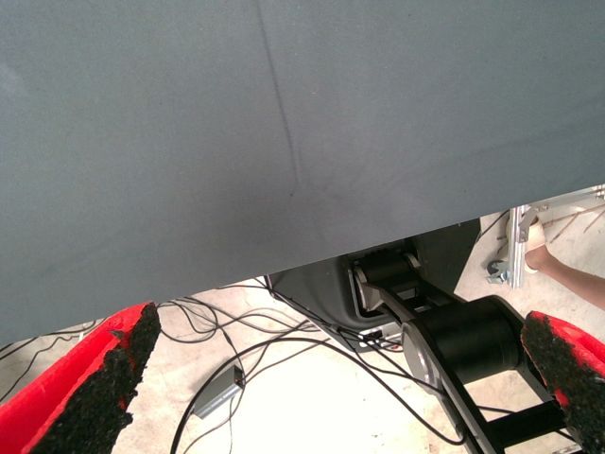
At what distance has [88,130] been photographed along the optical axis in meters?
0.260

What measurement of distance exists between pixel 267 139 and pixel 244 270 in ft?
0.383

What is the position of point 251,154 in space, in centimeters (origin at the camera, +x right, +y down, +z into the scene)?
(-4.4, -6.0, 28.8)

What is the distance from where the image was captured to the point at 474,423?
0.462 metres

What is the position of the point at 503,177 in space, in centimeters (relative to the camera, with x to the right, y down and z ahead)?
(18.0, -5.0, 34.0)

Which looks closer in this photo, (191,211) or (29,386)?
(29,386)

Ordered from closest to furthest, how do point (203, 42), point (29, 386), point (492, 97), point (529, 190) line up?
point (29, 386)
point (203, 42)
point (492, 97)
point (529, 190)

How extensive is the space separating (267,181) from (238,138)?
0.041 metres

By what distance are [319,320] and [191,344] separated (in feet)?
2.224

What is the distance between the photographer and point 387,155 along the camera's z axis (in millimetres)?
311

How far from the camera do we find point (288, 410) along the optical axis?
1.583 meters

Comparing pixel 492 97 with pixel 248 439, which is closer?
pixel 492 97

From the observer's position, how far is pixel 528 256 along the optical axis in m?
1.423

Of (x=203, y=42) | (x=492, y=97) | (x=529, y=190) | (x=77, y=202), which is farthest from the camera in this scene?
(x=529, y=190)

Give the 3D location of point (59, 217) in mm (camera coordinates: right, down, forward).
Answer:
(-191, -11, 280)

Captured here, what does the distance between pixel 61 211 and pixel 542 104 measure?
405 mm

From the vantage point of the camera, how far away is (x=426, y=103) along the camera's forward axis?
11.79 inches

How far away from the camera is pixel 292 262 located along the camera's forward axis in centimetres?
33.4

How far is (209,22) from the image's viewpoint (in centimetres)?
24.7

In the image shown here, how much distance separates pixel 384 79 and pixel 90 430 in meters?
0.285

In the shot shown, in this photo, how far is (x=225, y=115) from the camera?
0.273 meters

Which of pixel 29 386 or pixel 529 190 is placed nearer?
pixel 29 386
